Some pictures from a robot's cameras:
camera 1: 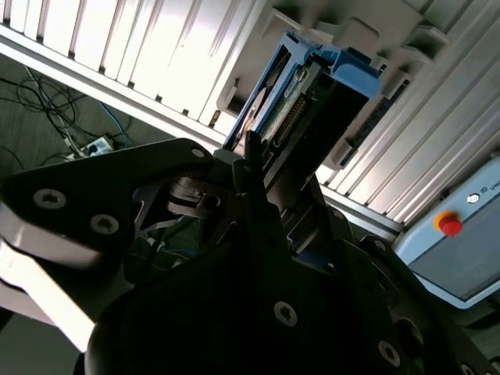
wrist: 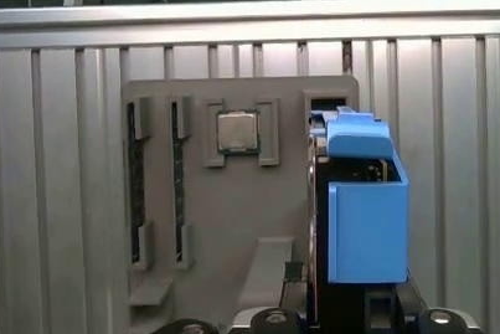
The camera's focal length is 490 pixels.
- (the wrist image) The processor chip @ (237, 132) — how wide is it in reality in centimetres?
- From the image, the width of the processor chip @ (237, 132) is estimated at 3.4 centimeters.
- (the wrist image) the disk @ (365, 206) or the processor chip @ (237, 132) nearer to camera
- The nearer to the camera, of the disk @ (365, 206) and the processor chip @ (237, 132), is the disk.
